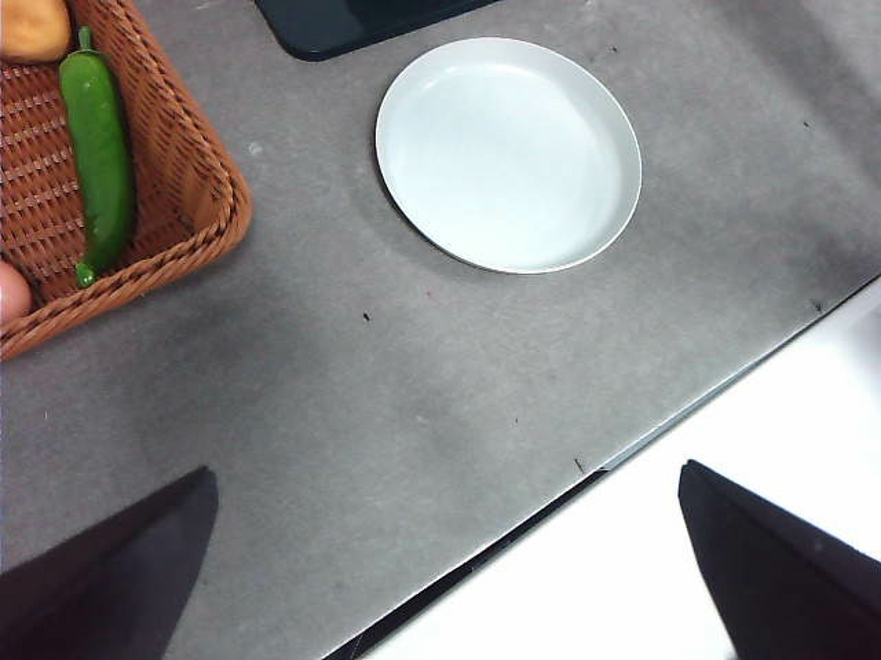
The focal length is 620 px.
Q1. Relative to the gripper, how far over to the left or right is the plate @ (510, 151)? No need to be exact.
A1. 4 cm right.

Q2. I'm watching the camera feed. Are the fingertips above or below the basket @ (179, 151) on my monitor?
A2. Below.

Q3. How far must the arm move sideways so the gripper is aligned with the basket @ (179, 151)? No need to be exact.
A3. 15 cm left.

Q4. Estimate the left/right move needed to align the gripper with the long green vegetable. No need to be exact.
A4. 20 cm left.

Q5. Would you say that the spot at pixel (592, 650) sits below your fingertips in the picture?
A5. Yes.

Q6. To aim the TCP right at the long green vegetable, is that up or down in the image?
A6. Up.

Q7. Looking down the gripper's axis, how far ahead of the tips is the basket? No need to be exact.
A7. 26 cm.

